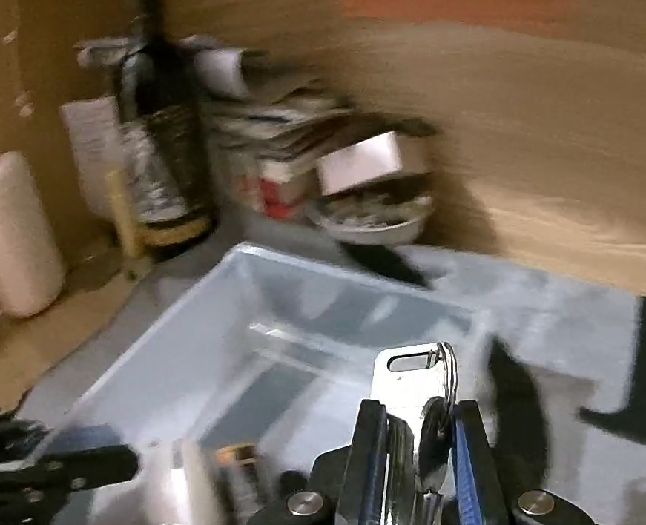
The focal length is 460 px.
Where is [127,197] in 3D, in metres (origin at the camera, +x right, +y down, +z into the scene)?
(-0.201, -0.068, 0.434)

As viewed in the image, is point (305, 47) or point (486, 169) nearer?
point (486, 169)

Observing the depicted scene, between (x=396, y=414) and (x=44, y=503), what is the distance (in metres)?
0.141

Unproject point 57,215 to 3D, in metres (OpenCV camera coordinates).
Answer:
(-0.303, -0.059, 0.455)

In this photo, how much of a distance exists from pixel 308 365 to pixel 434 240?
0.697 feet

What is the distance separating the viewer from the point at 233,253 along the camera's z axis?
0.929 ft

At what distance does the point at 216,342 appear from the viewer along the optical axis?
284 mm

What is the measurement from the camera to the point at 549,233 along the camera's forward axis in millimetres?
375

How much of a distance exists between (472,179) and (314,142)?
0.478 ft

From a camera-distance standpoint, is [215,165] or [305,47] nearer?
[215,165]

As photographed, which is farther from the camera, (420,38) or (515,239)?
(515,239)

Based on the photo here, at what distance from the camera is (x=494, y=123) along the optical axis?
1.186 feet

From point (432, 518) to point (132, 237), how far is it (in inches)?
17.07

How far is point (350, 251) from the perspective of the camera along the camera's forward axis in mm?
372

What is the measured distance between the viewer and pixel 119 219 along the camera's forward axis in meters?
0.445

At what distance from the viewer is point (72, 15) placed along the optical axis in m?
0.392

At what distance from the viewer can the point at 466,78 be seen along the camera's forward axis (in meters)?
0.357

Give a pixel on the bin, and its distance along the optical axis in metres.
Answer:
(308, 318), 0.289 metres
